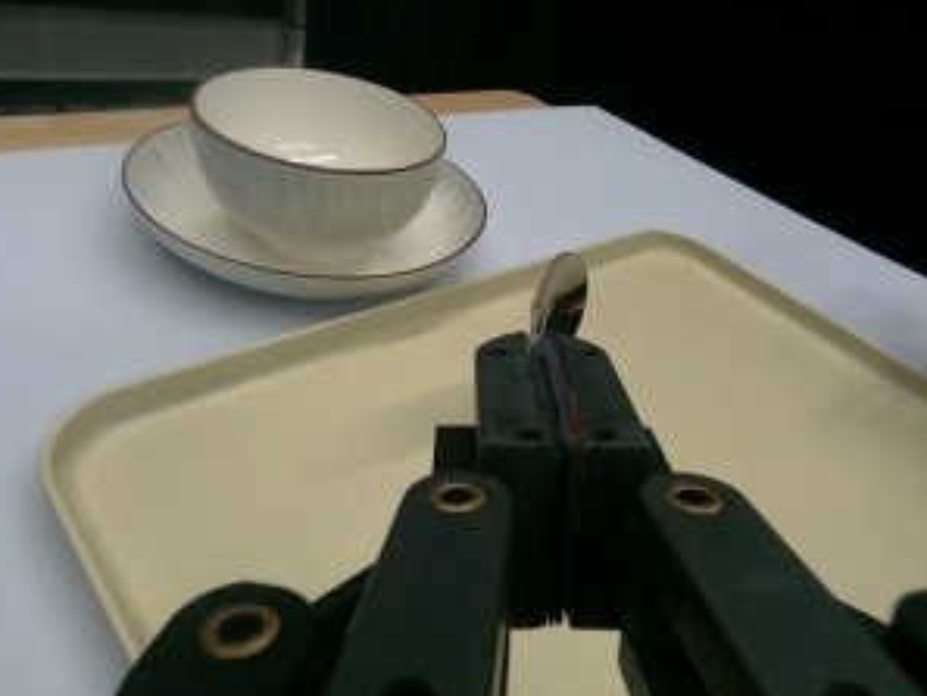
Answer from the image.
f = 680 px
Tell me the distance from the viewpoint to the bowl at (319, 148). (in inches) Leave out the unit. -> 14.0
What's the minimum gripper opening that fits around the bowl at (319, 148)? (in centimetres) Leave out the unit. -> 10.2
